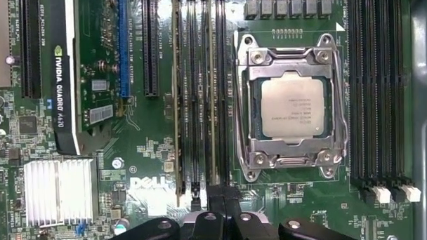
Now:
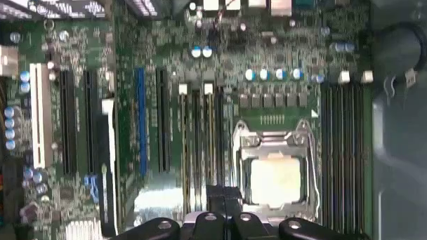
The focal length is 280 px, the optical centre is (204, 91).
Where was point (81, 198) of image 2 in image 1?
[46, 132]
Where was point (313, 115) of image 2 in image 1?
[338, 29]
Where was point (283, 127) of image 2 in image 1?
[301, 42]
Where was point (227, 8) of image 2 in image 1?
out of view
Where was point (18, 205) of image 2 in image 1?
out of view
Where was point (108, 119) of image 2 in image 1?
out of view
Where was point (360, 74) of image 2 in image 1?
out of view
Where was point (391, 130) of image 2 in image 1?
out of view
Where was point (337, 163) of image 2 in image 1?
[369, 88]
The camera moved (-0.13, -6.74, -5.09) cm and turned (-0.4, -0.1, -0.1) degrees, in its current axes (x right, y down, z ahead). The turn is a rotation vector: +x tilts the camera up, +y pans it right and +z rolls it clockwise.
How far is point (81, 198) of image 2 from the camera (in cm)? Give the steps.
Same point in image 1: (46, 132)
Lens distortion: small
Without the rotation = (46, 132) rotated by (0.4, 0.1, 0.1) degrees = (47, 130)
Parallax in y = 130 - 198 = -68 px
Pixels from centre = 130 - 91 = 39 px
Depth = (focal length × move down - pixels from centre × move ahead) / parallax = (280 × (-6.74) - 39 × (-5.09)) / (-68) = (-1887.2 - (-198.51)) / (-68) = -1688.69 / (-68) = 24.8 cm
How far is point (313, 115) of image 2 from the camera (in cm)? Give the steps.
Same point in image 1: (338, 29)
Lens distortion: small
Without the rotation = (338, 29) rotated by (0.4, 0.1, 0.1) degrees = (339, 27)
Parallax in y = 27 - 115 = -88 px
Pixels from centre = 27 - 91 = -64 px
Depth = (focal length × move down - pixels from centre × move ahead) / parallax = (280 × (-6.74) - (-64) × (-5.09)) / (-88) = (-1887.2 - 325.76) / (-88) = -2212.96 / (-88) = 25.1 cm
